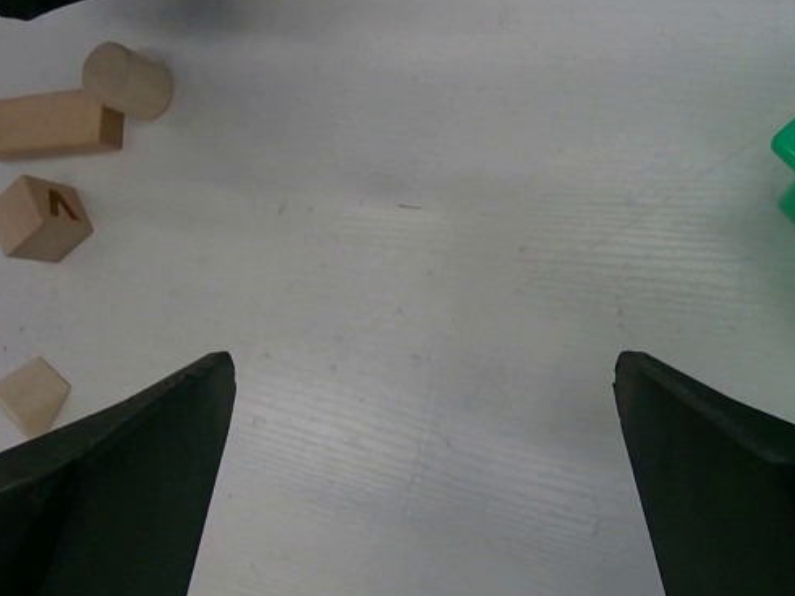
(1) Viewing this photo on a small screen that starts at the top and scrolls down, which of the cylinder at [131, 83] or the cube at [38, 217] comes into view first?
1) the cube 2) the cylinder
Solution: 2
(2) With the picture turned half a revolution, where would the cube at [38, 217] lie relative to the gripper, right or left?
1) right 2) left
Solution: 1
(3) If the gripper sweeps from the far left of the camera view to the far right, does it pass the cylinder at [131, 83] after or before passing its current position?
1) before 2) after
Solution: 1
